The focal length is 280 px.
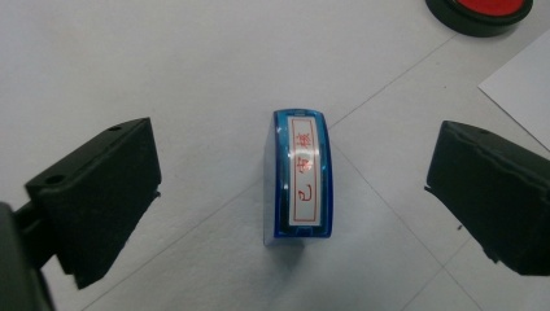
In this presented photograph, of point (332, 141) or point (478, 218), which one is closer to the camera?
point (478, 218)

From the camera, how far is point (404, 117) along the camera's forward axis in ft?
0.551

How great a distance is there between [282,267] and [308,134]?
7.3 centimetres

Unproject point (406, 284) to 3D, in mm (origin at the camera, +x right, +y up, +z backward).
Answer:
(64, -63, -136)

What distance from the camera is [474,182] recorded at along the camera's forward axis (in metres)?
0.074

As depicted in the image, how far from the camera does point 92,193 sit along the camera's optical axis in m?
0.063

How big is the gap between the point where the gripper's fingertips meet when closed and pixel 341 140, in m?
0.063

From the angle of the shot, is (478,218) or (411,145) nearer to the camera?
(478,218)

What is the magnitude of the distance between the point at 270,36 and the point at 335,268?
144 millimetres

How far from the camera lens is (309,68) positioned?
0.176 m

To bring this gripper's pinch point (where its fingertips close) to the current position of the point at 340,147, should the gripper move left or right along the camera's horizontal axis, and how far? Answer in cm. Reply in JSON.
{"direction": "right", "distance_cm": 3.2}

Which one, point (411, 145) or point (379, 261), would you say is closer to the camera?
point (379, 261)

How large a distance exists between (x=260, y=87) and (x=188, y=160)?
0.060m

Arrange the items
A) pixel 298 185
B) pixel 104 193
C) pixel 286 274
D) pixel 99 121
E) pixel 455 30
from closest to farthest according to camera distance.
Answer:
pixel 104 193 → pixel 298 185 → pixel 286 274 → pixel 99 121 → pixel 455 30

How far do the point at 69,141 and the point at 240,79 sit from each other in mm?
100

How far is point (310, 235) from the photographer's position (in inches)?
3.61

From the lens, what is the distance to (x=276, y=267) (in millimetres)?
136

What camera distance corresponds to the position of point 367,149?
0.160 m

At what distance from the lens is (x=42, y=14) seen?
0.177 metres

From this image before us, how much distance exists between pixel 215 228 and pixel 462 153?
10.9 cm

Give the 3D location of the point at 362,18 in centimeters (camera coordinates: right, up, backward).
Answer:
(6.0, 9.4, -19.2)

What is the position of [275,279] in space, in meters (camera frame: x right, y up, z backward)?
(0.000, -0.059, -0.134)

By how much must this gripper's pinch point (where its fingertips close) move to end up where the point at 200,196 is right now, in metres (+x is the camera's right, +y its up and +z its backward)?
(-0.043, -0.026, -0.038)

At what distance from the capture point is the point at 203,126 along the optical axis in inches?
6.25

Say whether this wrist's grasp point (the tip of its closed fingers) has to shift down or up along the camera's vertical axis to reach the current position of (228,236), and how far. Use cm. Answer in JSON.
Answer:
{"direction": "down", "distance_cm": 4.5}

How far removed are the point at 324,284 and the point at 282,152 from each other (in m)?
0.077

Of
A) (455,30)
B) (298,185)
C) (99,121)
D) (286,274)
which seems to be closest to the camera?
(298,185)
